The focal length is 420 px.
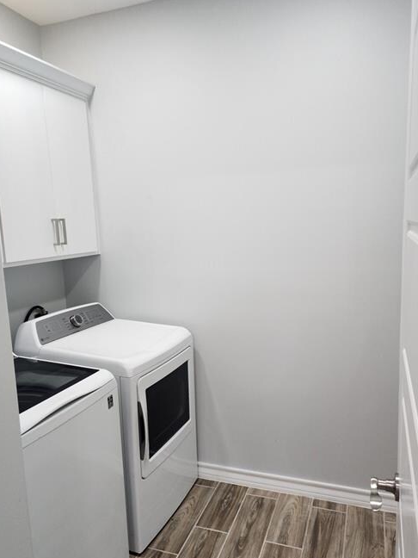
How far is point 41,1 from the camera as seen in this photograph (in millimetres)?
2178

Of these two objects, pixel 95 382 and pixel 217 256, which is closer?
pixel 95 382

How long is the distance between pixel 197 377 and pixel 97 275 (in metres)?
0.87

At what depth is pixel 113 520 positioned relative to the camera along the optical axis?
64.7 inches

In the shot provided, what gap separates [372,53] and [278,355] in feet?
4.90

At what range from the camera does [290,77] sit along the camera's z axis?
2047mm

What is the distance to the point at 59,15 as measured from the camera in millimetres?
2337

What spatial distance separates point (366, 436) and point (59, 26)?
2802 millimetres

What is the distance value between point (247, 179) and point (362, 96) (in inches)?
25.2

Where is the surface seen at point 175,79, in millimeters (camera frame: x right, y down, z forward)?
(-173, -1039, 2238)

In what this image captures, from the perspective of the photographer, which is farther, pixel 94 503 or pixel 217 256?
pixel 217 256

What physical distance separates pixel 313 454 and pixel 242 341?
72 centimetres

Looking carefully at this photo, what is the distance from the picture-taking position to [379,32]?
73.9 inches

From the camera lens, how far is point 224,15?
2.11m

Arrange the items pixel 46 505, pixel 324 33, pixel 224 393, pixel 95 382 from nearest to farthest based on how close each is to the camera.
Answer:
pixel 46 505, pixel 95 382, pixel 324 33, pixel 224 393

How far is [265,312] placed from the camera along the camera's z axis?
2239 millimetres

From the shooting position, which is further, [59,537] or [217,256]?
[217,256]

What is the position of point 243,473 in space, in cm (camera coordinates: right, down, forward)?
(20, 113, 239)

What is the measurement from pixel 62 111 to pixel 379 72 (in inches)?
61.5

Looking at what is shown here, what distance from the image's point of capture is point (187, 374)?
2.30 m

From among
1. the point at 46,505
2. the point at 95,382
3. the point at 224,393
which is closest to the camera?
the point at 46,505

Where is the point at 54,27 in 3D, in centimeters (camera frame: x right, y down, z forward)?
(-88, -142, 245)

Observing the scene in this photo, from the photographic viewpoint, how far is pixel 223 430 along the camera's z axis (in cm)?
242
